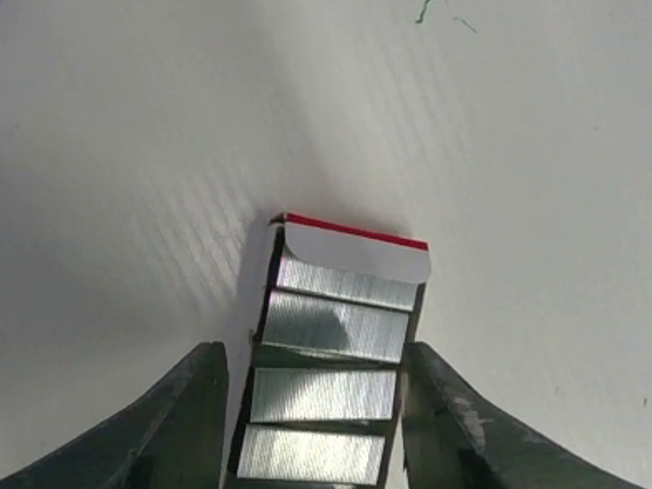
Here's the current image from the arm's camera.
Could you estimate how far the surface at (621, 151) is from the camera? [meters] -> 0.209
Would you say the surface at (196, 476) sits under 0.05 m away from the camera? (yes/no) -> no
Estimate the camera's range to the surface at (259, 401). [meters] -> 0.161
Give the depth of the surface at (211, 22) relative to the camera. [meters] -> 0.156
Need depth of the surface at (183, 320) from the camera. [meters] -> 0.157
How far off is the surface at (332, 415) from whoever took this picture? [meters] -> 0.169
